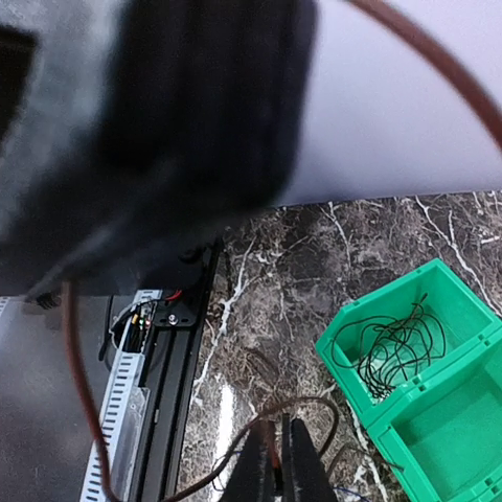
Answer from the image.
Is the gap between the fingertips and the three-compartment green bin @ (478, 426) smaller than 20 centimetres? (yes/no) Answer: No.
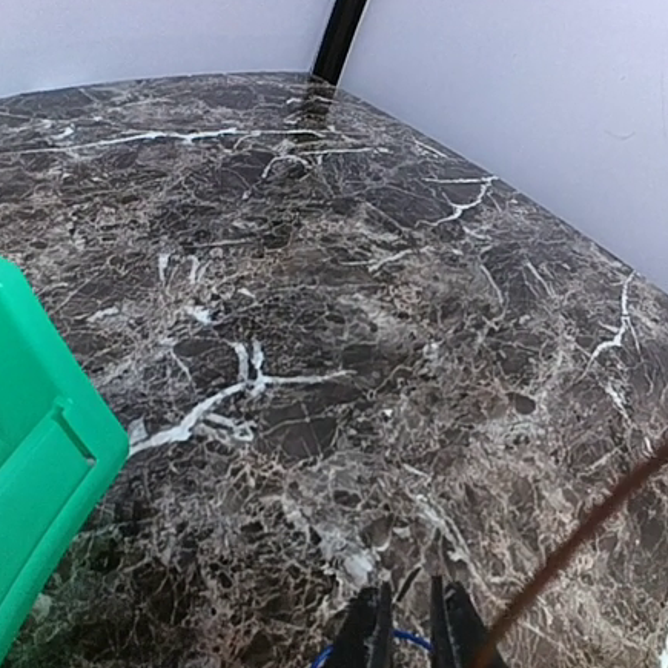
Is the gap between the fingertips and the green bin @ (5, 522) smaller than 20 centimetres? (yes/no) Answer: Yes.
